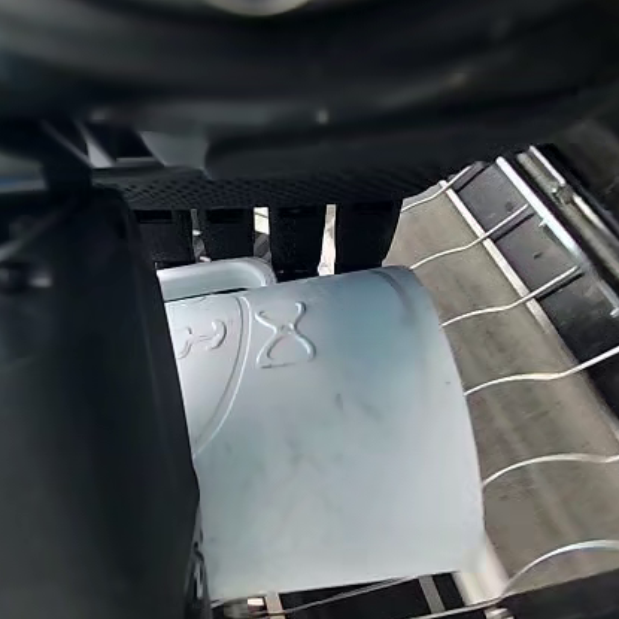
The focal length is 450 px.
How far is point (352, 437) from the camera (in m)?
0.09
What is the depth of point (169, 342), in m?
0.07
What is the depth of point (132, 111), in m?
0.05
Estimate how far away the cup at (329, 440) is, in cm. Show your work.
Real span ≈ 6.3 cm
Opposite edges: (304, 280), (352, 583)
Span in the image = √((352 − 304)² + (583 − 280)²) = 307 px
Depth = focal length × real span ÷ span in the image = 450 × 6.3 ÷ 307 = 9.2 cm
